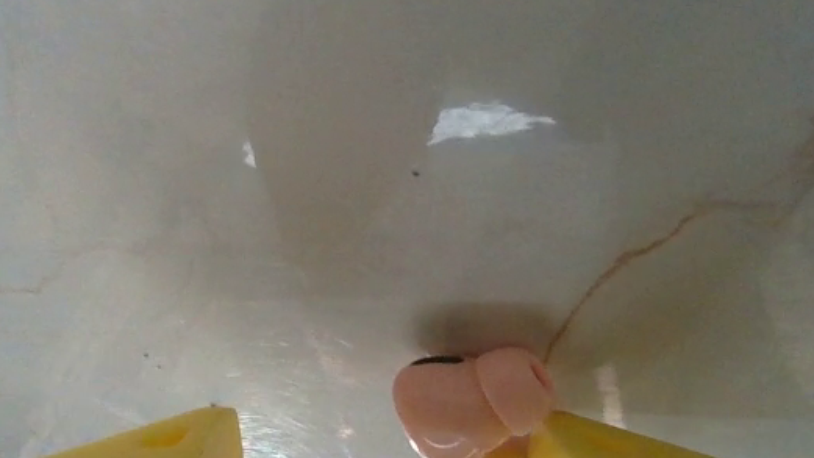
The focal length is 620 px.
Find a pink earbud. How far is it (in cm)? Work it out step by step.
Position in the image: (467, 411)
Opposite edges: (403, 426), (552, 407)
Size in pixels = √((552 − 403)² + (426 − 407)²) = 150 px
Actual size ≈ 2.1 cm
Depth = focal length × actual size ÷ size in pixels = 620 × 2.1 ÷ 150 = 8.7 cm
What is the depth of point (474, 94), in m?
0.063
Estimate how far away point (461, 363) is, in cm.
8.7
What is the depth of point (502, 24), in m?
0.057
